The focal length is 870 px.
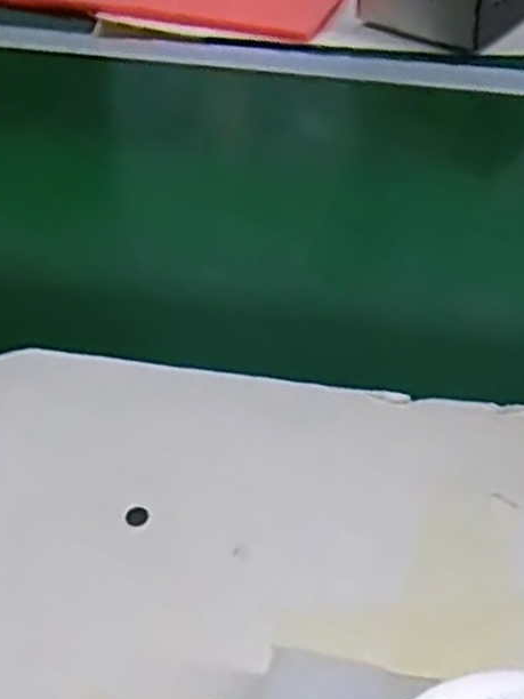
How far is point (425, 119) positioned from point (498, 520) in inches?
36.81

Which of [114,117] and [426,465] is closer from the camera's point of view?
[426,465]

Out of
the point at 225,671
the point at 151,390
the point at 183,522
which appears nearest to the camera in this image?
the point at 225,671

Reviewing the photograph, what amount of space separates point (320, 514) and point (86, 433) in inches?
5.03

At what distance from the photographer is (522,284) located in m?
1.257

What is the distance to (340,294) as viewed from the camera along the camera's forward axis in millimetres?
1307

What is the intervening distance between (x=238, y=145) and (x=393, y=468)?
0.891 metres

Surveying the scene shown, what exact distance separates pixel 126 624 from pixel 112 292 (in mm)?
876

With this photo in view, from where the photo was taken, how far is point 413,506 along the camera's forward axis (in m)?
0.398

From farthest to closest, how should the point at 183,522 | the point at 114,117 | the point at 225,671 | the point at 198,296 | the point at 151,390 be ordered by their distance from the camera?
1. the point at 198,296
2. the point at 114,117
3. the point at 151,390
4. the point at 183,522
5. the point at 225,671

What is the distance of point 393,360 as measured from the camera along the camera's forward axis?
131.3 centimetres

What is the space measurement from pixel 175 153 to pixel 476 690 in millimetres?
1061

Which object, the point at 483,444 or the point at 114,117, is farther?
the point at 114,117

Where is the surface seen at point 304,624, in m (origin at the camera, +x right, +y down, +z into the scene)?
(0.018, 0.114, 0.355)

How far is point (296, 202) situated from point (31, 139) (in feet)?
1.250

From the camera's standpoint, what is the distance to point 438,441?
0.425 metres

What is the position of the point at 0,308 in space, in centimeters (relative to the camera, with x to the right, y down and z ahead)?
(-31.8, -4.7, 110.8)

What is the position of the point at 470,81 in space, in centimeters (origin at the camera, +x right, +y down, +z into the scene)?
(18.4, -23.4, 77.4)

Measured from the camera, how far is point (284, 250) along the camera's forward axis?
129.1 centimetres

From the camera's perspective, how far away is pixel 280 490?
407 mm

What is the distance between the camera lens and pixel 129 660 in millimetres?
360

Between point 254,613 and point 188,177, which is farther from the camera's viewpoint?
point 188,177

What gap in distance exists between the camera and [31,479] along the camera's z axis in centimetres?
42.7
